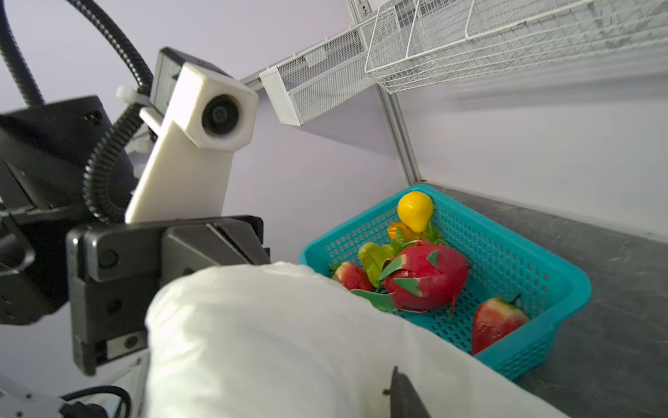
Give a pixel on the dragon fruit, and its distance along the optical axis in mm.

(426, 283), 390 millimeters

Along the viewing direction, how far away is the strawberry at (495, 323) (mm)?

328 millimeters

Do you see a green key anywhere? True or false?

false

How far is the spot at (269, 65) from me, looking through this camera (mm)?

662 millimeters

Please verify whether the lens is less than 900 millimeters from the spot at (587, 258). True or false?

true

